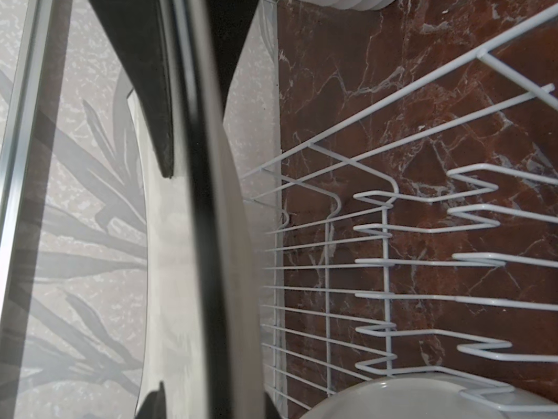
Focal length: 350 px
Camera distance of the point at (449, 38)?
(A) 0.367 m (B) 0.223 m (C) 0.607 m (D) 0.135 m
(A)
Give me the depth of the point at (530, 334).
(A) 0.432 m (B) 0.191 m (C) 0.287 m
(C)
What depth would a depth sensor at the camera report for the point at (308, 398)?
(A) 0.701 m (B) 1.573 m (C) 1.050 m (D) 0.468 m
(D)
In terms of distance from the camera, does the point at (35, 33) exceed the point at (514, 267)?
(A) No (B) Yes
(B)
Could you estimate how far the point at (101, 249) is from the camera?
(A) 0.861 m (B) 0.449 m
(B)
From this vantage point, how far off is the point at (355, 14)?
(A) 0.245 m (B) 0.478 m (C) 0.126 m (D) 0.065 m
(B)
